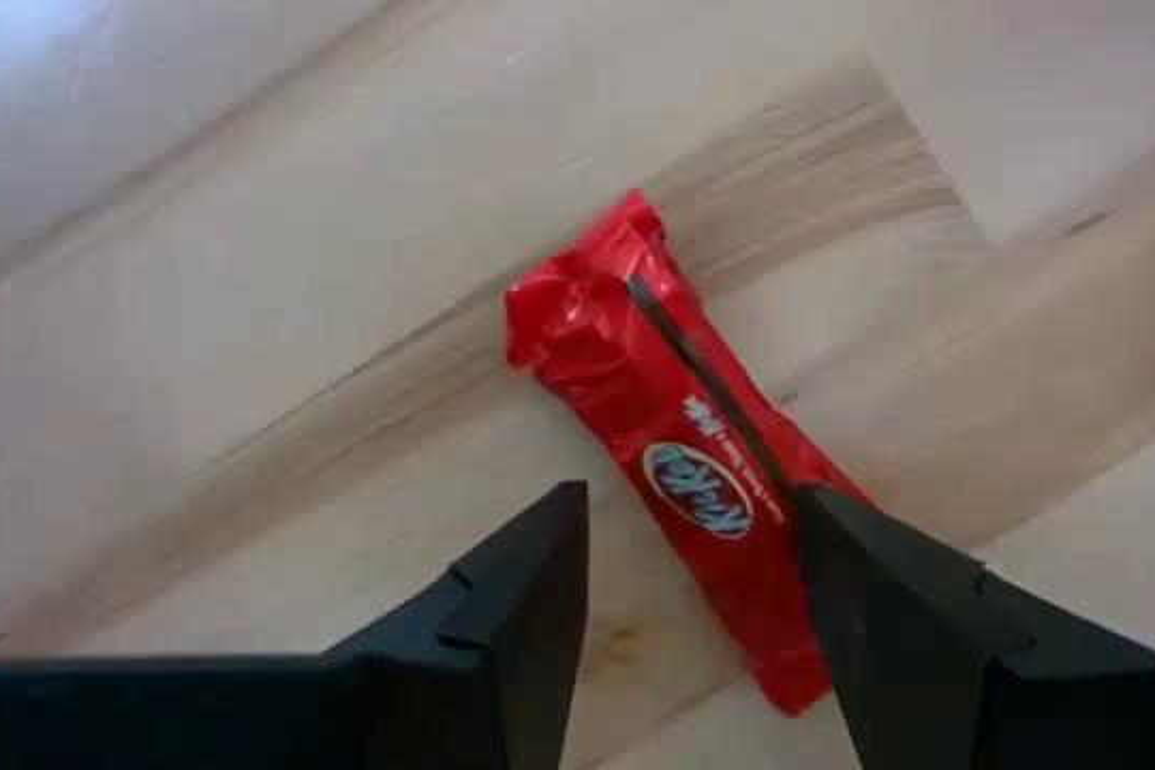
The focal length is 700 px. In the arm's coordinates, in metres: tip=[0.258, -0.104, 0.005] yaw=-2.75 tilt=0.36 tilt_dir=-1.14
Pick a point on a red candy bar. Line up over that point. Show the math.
Red candy bar: at (679, 437)
Going straight down, the gripper lands at: (694, 507)
Offset right in the picture: about -0.003 m
Offset up in the picture: about 0.011 m
Picture right, in the arm's axes = (cos(yaw), sin(yaw)) = (cos(-2.75), sin(-2.75)) = (-0.924, -0.382)
Picture up, in the arm's axes = (-sin(yaw), cos(yaw)) = (0.382, -0.924)
Move = offset right * picture right + offset up * picture up = -0.003 * (-0.924, -0.382) + 0.011 * (0.382, -0.924) = (0.007, -0.009) m
New position = tip + move = (0.258, -0.104) + (0.007, -0.009) = (0.265, -0.113) m
Length of the move = sqrt(0.007^2 + (-0.009)^2) = 0.011 m
Lined up before the move (within 0.02 m)? 0.011 < 0.02, so yes
